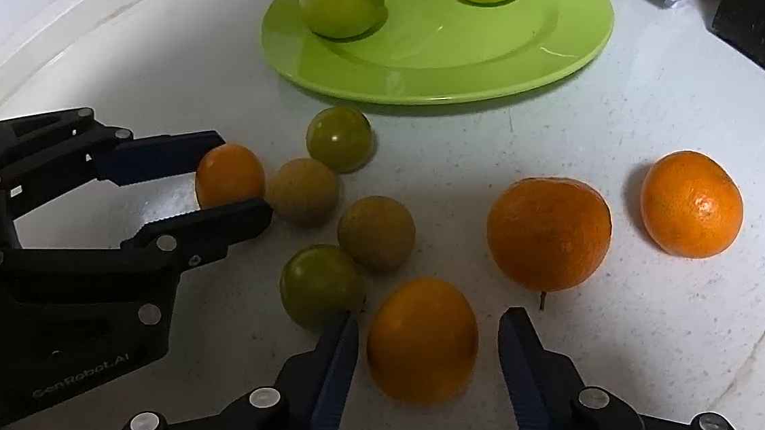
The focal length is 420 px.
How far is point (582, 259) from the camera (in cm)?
11.9
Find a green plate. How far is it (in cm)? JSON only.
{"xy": [439, 49], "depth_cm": 22.1}
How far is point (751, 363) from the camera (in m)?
0.12
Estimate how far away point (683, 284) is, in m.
0.14
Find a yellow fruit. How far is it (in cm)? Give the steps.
Location: (374, 227)
Opposite edges: (350, 205), (407, 259)
Size in the image = √((407 − 350)² + (259 − 205)²) = 79 px
Real size ≈ 2.7 cm
Distance from the camera = focal length × real size / size in the image = 420 × 2.7 / 79 = 14.4 cm
